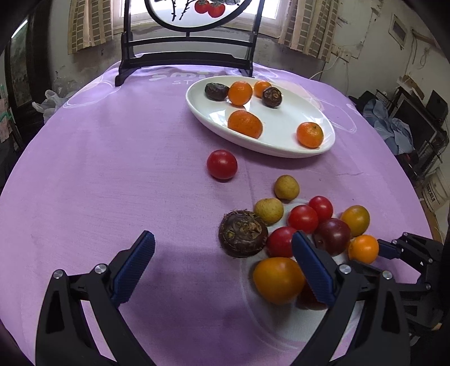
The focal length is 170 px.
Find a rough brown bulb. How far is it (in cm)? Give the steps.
Location: (243, 233)
Endpoints: (222, 219), (263, 247)
Size in pixels = √((263 - 222)² + (247 - 219)²) = 50 px
Actual size ≈ 4.1 cm
Depth = focal length · actual size / size in pixels = 170 · 4.1 / 50 = 13.9 cm
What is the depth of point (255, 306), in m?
0.113
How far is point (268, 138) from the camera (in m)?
0.235
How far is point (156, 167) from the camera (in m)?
0.182
